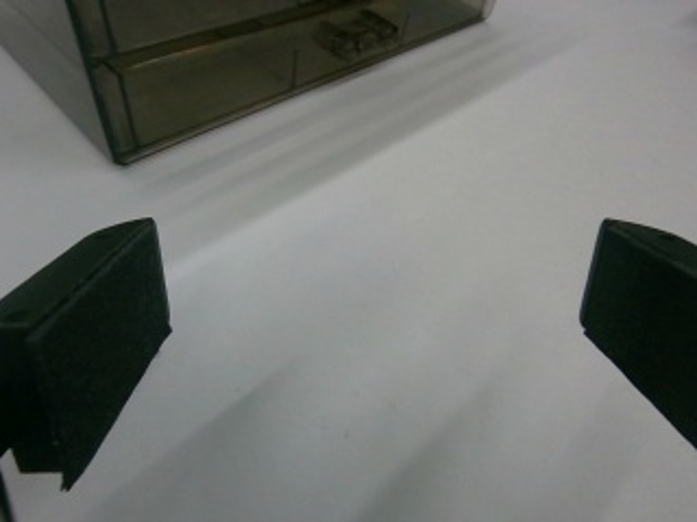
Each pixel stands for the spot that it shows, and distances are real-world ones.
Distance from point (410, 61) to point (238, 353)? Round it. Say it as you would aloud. Eighteen centimetres.
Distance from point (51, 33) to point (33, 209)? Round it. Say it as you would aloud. Five centimetres.
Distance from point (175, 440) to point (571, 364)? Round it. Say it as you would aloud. Eleven centimetres.
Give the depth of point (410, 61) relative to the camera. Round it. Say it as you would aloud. Twenty-four centimetres.
